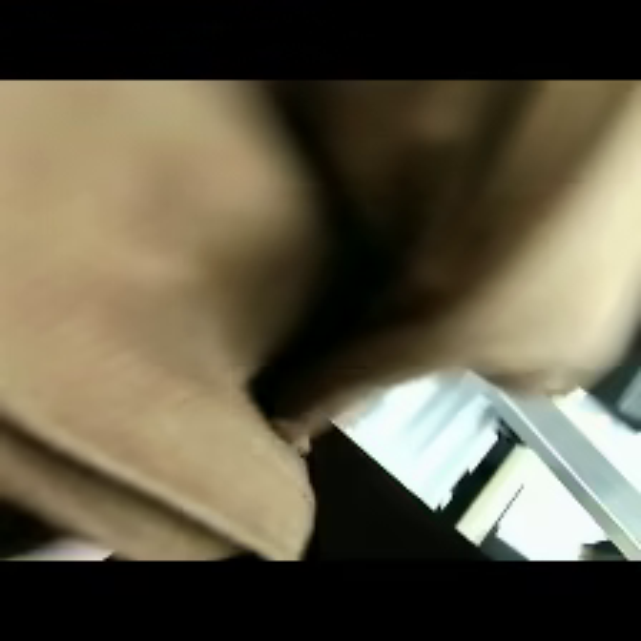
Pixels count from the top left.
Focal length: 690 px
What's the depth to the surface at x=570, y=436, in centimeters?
It's about 45.2cm away.
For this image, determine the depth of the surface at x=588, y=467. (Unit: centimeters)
The depth is 43.4cm.
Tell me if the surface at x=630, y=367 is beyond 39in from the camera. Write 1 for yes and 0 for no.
0
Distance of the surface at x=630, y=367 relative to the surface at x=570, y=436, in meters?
~0.140m
